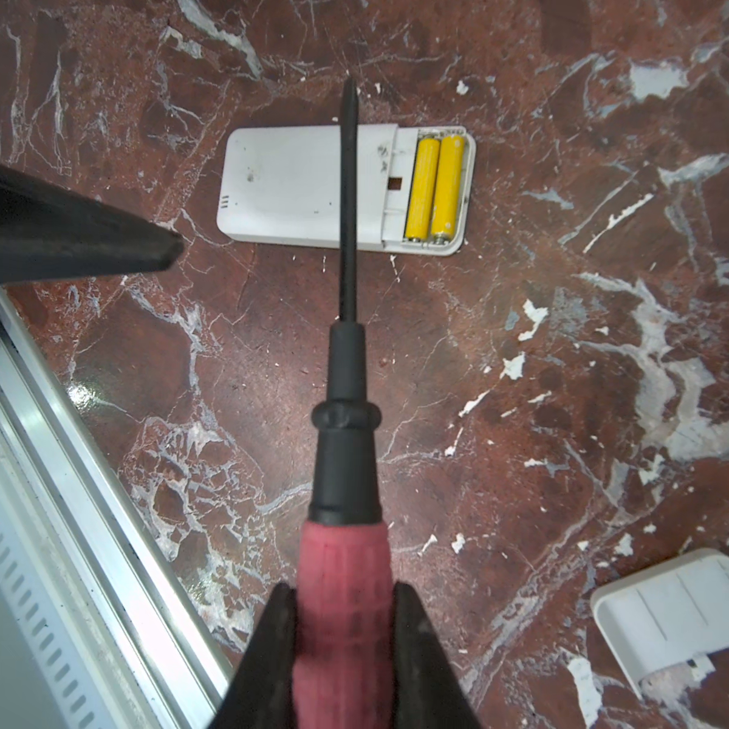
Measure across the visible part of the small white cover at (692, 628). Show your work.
Actual size ~ 4.5 cm
Edges: (667, 560), (709, 671)
Size in the image = sqrt((709 - 667)**2 + (671 - 560)**2) = 119 px
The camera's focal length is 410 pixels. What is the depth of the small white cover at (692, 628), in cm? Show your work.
Depth = focal length * actual size / size in the image = 410 * 4.5 / 119 = 15.5 cm
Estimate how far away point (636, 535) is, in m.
0.172
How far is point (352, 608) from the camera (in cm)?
8.1
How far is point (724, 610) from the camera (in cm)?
15.9
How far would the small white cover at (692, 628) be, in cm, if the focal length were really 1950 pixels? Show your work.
Depth = focal length * actual size / size in the image = 1950 * 4.5 / 119 = 73.7 cm
